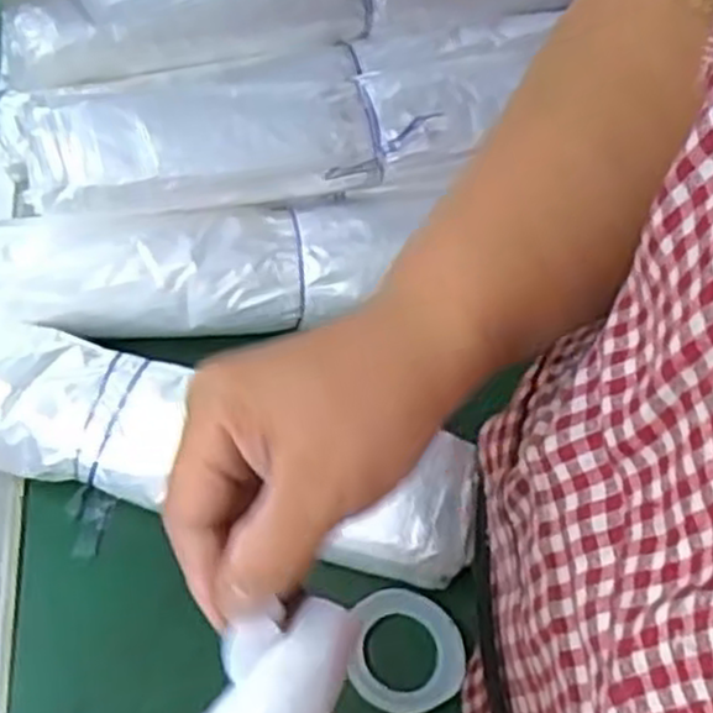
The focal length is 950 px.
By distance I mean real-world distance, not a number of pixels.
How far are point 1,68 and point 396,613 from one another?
402 millimetres

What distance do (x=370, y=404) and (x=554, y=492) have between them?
0.071 m

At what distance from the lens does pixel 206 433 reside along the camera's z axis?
0.957 ft

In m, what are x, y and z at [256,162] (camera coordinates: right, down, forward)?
(-0.056, -0.108, 0.519)

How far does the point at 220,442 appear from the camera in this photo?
0.952 ft

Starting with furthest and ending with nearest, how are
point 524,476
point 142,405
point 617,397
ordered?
point 142,405 → point 524,476 → point 617,397

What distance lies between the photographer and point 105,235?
0.509 m

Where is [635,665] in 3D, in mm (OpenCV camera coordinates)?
(71, 79, 257)

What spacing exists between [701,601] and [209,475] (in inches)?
5.58

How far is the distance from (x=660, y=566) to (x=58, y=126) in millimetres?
375

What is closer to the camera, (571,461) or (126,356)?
(571,461)

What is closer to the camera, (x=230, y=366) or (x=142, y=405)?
(x=230, y=366)

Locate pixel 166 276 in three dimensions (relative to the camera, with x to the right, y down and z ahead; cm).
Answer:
(-10.6, -4.5, 51.9)

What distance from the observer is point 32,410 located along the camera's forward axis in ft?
1.546

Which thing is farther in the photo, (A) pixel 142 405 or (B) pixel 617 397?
(A) pixel 142 405

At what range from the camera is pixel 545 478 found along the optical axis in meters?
0.321

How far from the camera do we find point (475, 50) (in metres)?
0.623

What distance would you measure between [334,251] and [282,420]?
0.869ft

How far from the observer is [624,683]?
26.0cm

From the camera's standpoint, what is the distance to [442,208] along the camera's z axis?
33.0cm

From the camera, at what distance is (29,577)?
482 millimetres

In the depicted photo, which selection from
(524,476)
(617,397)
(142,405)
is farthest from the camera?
(142,405)

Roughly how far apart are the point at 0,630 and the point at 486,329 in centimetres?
30.8
